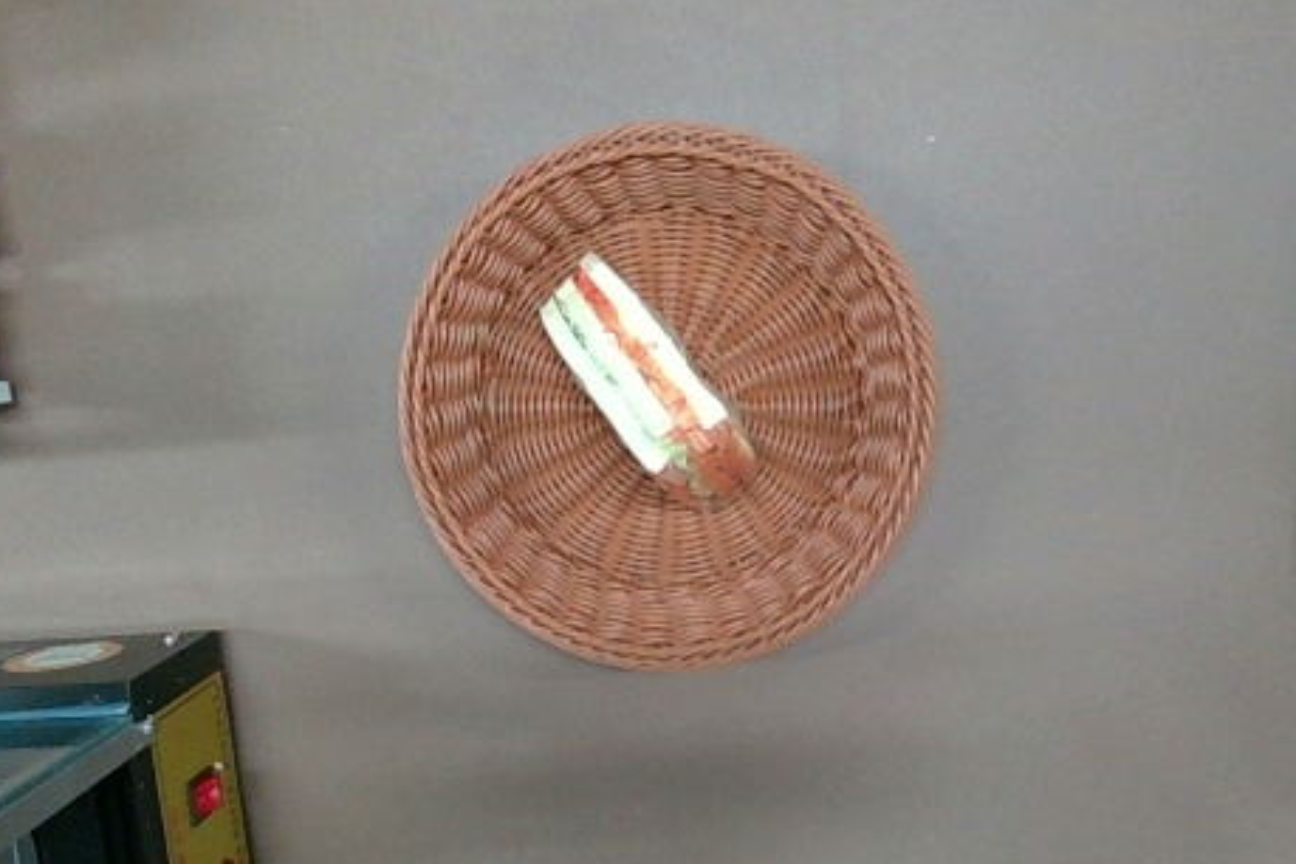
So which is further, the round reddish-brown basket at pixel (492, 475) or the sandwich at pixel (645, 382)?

round reddish-brown basket

